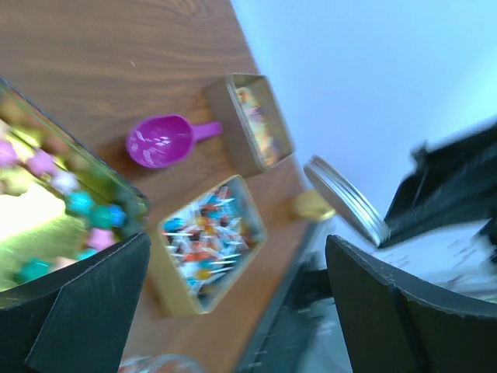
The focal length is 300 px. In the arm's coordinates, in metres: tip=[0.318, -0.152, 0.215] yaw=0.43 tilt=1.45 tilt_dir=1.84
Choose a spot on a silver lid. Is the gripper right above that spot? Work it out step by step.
Silver lid: pixel (347, 201)
Spot straight below the gripper: (41, 290)
Gap right in the picture ≈ 0.072 m
Gap up in the picture ≈ 0.040 m
Picture right, in the arm's axes = (cos(yaw), sin(yaw)) = (cos(0.43), sin(0.43)) = (0.909, 0.417)
Picture up, in the arm's axes = (-sin(yaw), cos(yaw)) = (-0.417, 0.909)
Move = gap right × picture right + gap up × picture up = 0.072 × (0.909, 0.417) + 0.040 × (-0.417, 0.909) = (0.049, 0.066) m
Target = tip + move = (0.318, -0.152) + (0.049, 0.066) = (0.367, -0.086) m
Length of the move = √(0.049² + 0.066²) = 0.082 m
Lined up (within 0.02 m)? 0.082 ≥ 0.02, so no
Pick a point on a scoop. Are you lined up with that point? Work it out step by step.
Scoop: pixel (161, 140)
Spot straight below the gripper: (41, 290)
Gap right in the picture ≈ 0.074 m
Gap up in the picture ≈ 0.200 m
Picture right, in the arm's axes = (cos(yaw), sin(yaw)) = (cos(0.43), sin(0.43)) = (0.909, 0.417)
Picture up, in the arm's axes = (-sin(yaw), cos(yaw)) = (-0.417, 0.909)
Move = gap right × picture right + gap up × picture up = 0.074 × (0.909, 0.417) + 0.200 × (-0.417, 0.909) = (-0.016, 0.213) m
Target = tip + move = (0.318, -0.152) + (-0.016, 0.213) = (0.302, 0.061) m
Length of the move = √((-0.016)² + 0.213²) = 0.214 m
Lined up (within 0.02 m)? 0.214 ≥ 0.02, so no
